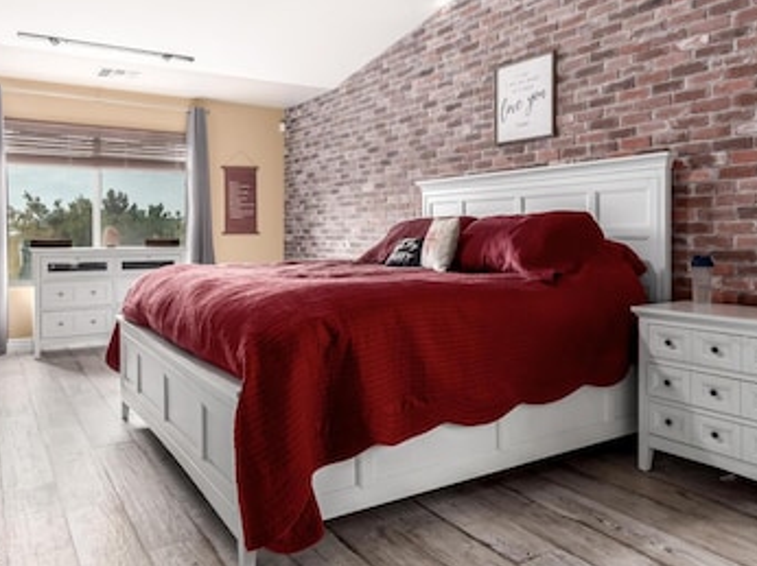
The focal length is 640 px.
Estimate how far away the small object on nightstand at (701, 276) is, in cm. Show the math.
Edge pixels: (702, 254), (700, 303)
Physical span ≈ 21.8 cm
Span in the image = sqrt((702 - 700)^2 + (303 - 254)^2) = 49 px
Distance from the camera = focal length * physical span / span in the image = 640 * 21.8 / 49 = 284.7 cm
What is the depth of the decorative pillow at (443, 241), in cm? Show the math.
Edge pixels: (446, 216), (434, 271)
Physical span ≈ 30.8 cm
Span in the image = sqrt((446 - 434)^2 + (271 - 216)^2) = 56 px
Distance from the camera = focal length * physical span / span in the image = 640 * 30.8 / 56 = 352.0 cm
